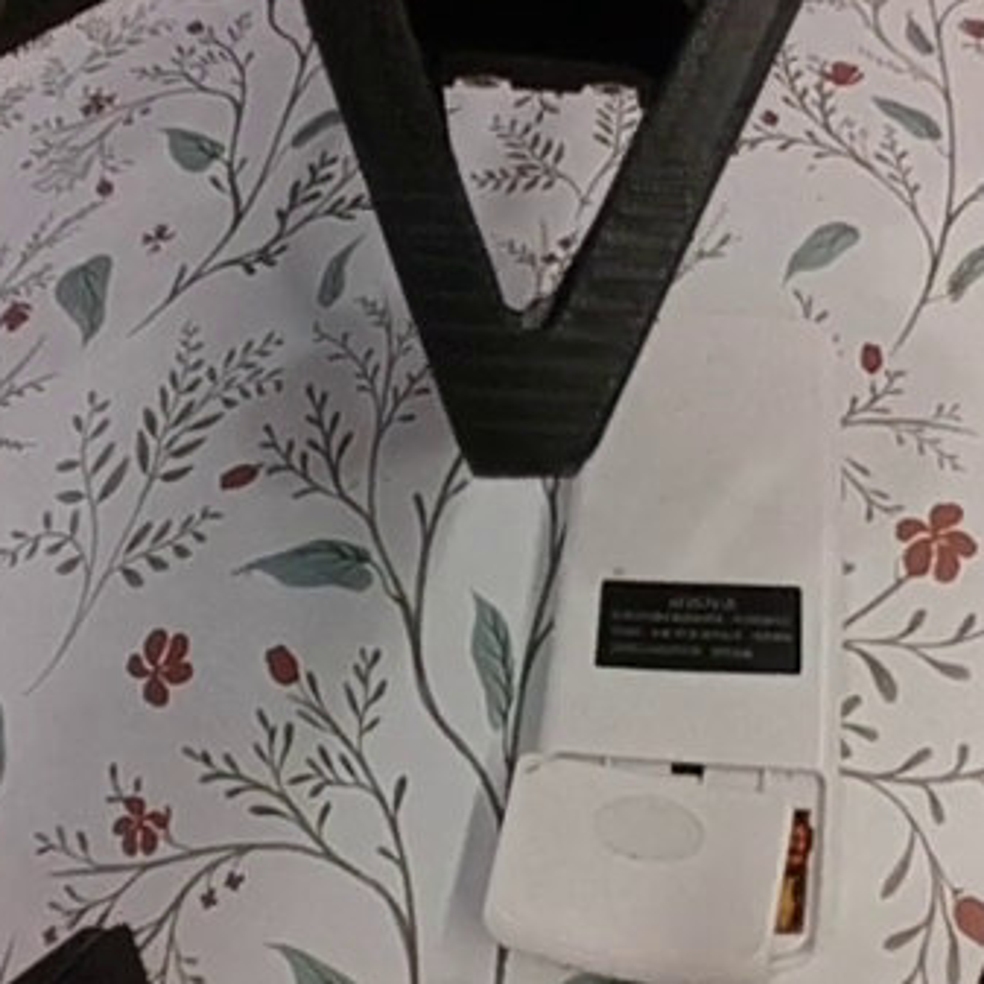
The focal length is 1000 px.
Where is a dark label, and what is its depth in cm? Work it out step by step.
Location: (655, 623)
Opposite edges: (600, 624), (799, 630)
Span in the image = sqrt((799 - 600)^2 + (630 - 624)^2) = 199 px
Real span: about 3.6 cm
Depth = focal length * real span / span in the image = 1000 * 3.6 / 199 = 18.1 cm
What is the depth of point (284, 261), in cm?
25.8
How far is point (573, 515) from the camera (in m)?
0.193
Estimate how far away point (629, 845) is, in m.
0.160
